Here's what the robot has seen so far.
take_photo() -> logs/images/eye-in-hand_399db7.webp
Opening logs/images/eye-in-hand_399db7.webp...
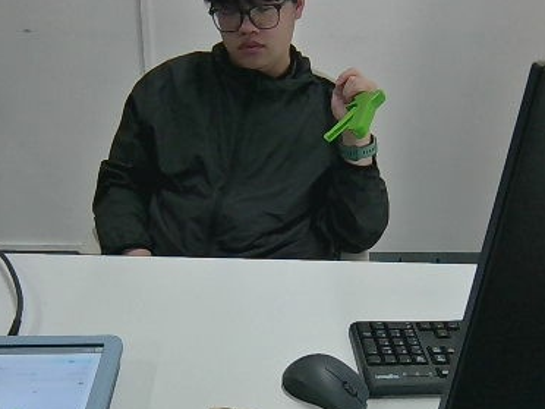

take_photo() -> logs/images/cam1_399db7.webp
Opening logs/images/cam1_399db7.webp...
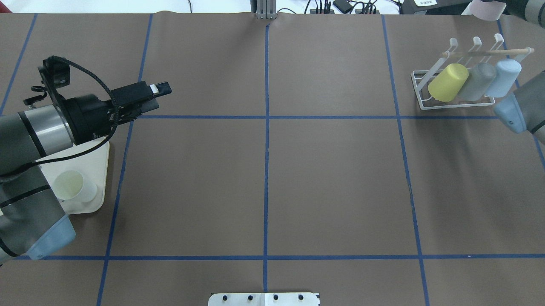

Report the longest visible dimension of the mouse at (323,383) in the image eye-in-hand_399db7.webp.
About 10.1 cm, I think.
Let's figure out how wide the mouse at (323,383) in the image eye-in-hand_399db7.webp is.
I'd estimate 6.2 cm.
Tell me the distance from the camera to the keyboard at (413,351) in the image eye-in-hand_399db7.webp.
The depth is 85.5 cm.
